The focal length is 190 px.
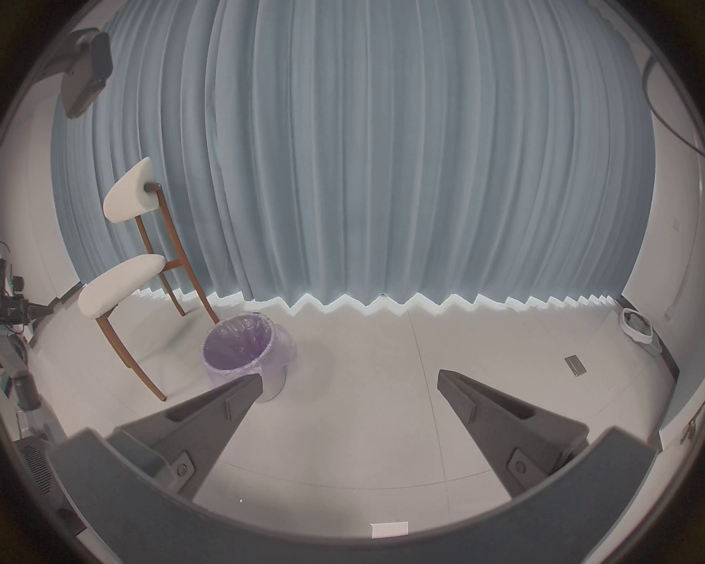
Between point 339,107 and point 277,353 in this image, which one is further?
point 339,107

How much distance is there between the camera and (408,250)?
2.552 feet

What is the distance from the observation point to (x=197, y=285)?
66.8 centimetres

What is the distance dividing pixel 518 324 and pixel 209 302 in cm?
176.9

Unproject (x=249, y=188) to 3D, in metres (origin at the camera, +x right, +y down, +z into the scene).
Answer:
(-0.435, -0.399, 0.698)

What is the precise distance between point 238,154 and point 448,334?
117.8 cm

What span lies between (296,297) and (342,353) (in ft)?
1.274

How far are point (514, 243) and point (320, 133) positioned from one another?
0.986m

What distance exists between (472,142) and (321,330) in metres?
0.979

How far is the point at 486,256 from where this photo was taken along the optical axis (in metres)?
0.782

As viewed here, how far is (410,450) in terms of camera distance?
41.3 cm

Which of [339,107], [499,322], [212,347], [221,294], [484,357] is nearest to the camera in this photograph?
[212,347]

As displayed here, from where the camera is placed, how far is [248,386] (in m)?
0.076

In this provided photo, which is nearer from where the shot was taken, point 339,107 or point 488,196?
point 339,107

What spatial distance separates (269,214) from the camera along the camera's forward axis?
2.251 feet

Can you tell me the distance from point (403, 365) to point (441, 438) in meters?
0.294

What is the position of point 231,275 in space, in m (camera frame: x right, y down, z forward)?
(-0.670, -0.038, 0.946)

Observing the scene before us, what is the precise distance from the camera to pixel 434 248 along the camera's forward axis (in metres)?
0.821

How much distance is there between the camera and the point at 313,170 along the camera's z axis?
2.033 ft

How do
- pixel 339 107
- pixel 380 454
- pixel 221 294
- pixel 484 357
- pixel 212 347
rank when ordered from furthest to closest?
pixel 221 294 > pixel 484 357 > pixel 339 107 > pixel 212 347 > pixel 380 454

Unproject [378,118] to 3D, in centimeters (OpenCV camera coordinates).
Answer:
(9.2, -56.8, 52.7)

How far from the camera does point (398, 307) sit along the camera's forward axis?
3.146 ft

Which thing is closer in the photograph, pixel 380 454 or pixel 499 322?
pixel 380 454
